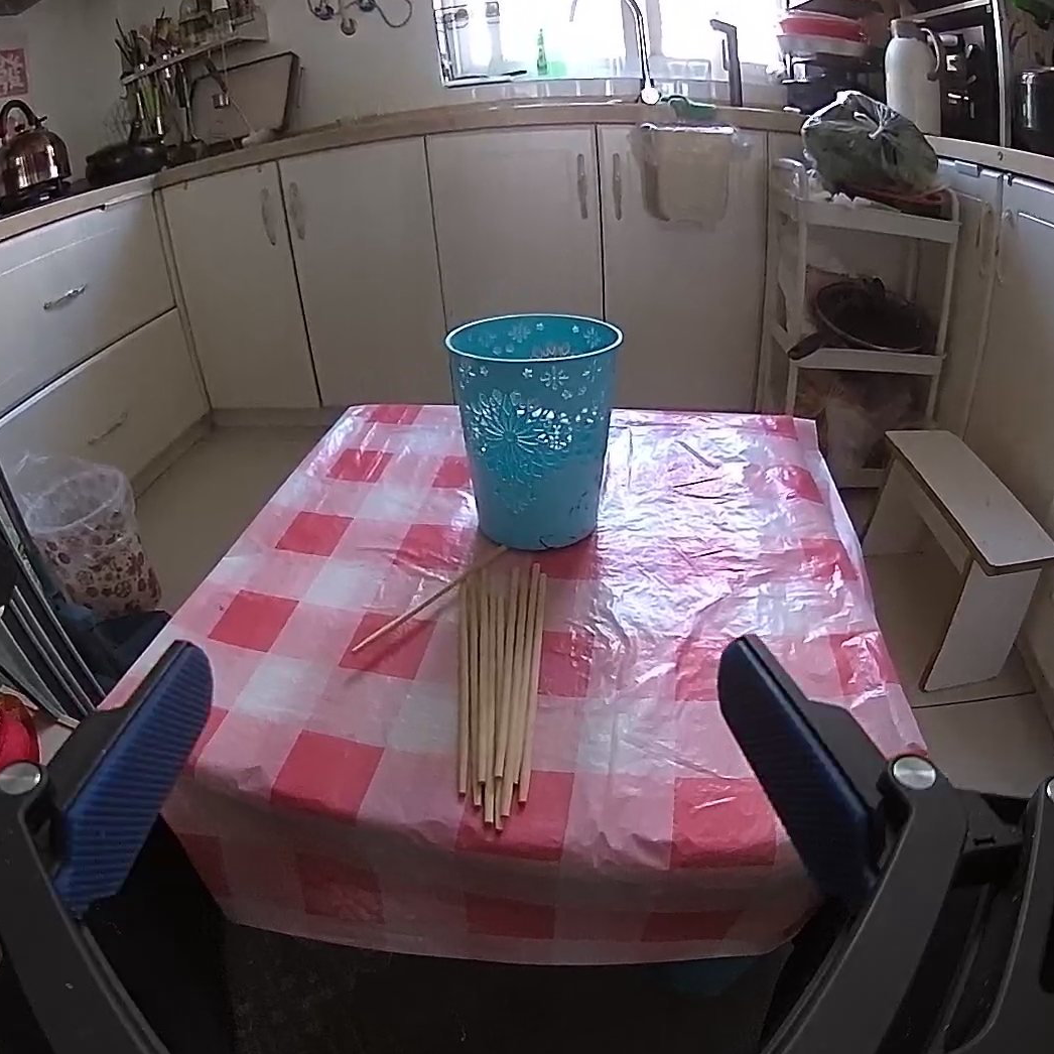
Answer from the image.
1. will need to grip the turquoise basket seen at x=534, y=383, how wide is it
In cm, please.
10.3 cm
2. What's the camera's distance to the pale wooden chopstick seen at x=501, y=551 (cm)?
48.9 cm
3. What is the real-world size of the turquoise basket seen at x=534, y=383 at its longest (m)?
0.196 m
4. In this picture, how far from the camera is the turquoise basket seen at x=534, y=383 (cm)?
40.4 cm
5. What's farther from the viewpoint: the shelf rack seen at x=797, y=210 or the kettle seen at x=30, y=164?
the kettle
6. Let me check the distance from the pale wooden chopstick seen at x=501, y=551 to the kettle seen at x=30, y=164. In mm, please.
1567 mm
